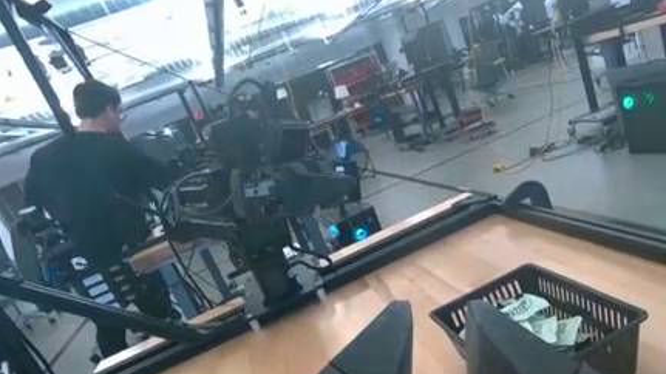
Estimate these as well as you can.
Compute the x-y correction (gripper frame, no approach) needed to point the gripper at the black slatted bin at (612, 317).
155 mm right, then 126 mm down
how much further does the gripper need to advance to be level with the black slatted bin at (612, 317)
241 mm
